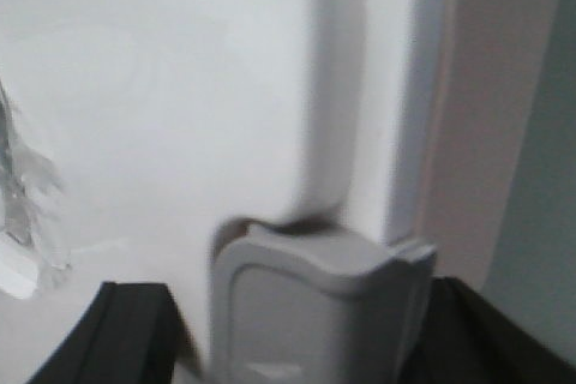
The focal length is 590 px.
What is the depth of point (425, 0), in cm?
7.4
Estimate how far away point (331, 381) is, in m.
0.088
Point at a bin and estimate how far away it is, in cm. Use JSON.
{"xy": [153, 70], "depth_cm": 9.4}
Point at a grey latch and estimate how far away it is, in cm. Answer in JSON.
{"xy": [309, 352], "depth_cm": 8.7}
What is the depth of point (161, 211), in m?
0.107
